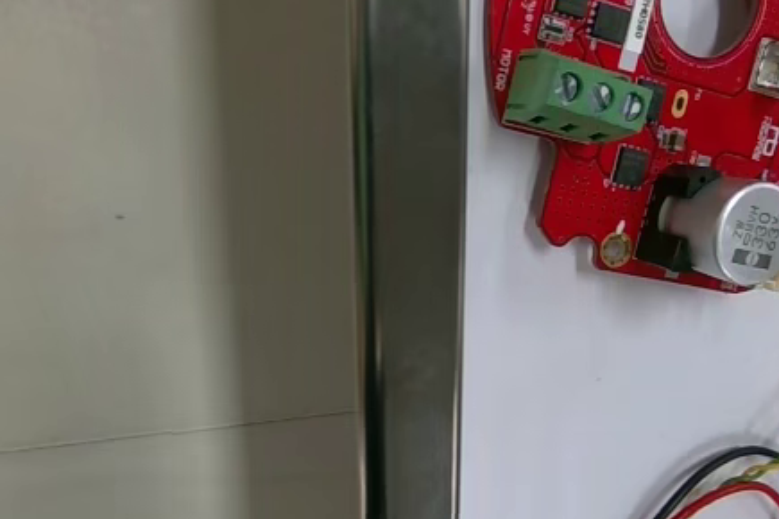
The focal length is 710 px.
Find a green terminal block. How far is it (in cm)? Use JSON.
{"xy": [545, 92], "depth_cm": 13.2}
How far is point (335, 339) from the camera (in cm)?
14.5
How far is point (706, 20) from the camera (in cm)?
15.7
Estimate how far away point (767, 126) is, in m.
0.162
